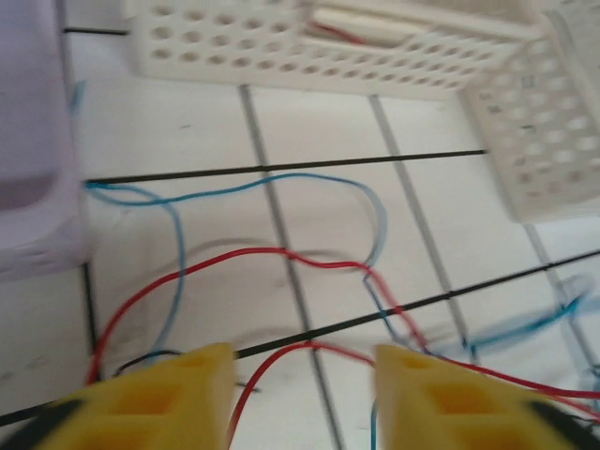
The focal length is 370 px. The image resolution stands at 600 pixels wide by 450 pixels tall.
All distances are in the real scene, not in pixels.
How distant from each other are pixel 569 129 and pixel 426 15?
0.395ft

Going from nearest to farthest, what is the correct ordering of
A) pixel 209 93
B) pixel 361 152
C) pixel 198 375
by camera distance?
pixel 198 375 < pixel 209 93 < pixel 361 152

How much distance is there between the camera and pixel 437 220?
0.255 metres

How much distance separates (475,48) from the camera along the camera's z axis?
0.776ft

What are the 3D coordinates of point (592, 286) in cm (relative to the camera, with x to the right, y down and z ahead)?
(22.7, 4.6, 28.3)

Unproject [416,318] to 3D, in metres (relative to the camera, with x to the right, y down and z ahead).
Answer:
(0.071, 0.054, 0.221)

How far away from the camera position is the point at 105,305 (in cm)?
16.9

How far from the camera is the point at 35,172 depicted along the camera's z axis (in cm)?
17.7

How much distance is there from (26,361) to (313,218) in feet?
0.502

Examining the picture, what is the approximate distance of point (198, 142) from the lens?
215mm

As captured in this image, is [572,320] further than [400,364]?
Yes

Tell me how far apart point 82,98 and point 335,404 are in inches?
8.31

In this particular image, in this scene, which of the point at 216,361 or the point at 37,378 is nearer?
the point at 216,361

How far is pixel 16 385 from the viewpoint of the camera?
14.8 cm

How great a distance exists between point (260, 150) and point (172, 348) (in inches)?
4.82

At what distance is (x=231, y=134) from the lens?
0.225 m

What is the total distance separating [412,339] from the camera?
21.5 centimetres
